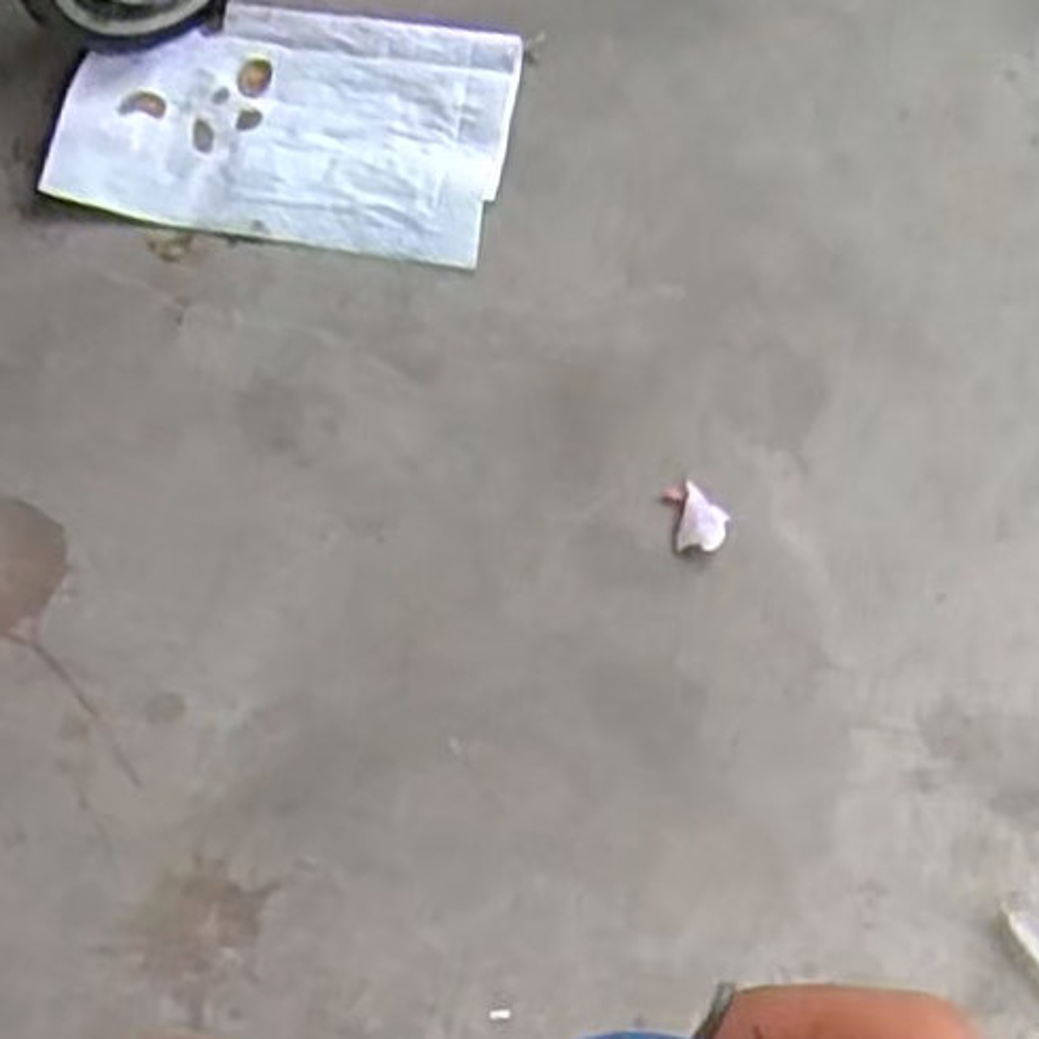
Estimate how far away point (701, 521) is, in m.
0.544
